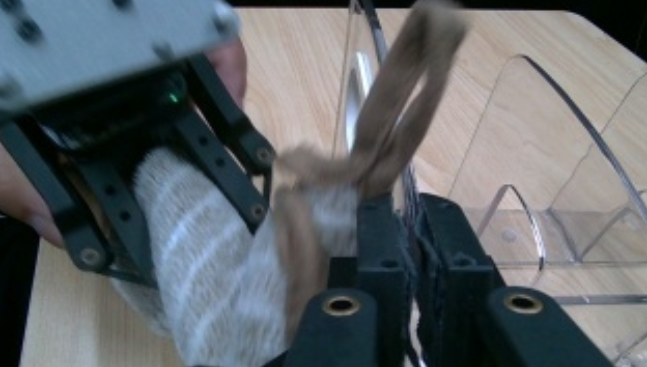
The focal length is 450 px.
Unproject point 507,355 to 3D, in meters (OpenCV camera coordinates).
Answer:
(0.025, 0.024, 0.058)

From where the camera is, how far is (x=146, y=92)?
15.7cm

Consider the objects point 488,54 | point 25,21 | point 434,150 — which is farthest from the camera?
point 488,54

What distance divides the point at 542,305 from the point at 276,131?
0.948 ft

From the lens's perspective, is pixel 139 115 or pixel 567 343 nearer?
pixel 567 343

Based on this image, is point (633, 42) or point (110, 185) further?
point (633, 42)

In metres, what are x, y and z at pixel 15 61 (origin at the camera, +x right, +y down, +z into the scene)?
(-0.068, -0.027, 0.107)

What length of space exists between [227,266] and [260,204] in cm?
3.4

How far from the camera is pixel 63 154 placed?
159 millimetres

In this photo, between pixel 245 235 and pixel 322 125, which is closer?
pixel 245 235

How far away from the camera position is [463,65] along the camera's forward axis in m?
0.44

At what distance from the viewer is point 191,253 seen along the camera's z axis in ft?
0.47

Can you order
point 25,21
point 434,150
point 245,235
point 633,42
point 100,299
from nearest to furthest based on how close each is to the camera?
point 25,21
point 245,235
point 100,299
point 434,150
point 633,42

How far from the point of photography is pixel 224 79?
0.609ft

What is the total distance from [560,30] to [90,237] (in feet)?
1.88

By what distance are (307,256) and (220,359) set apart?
44 millimetres

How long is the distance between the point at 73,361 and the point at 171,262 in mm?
105

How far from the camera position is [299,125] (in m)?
0.35

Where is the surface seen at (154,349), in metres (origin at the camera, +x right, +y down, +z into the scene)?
(-0.078, 0.078, 0.215)

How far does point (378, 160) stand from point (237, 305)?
0.06m

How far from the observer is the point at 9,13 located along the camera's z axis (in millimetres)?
106

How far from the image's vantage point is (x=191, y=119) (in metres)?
0.17

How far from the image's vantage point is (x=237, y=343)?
0.13 meters
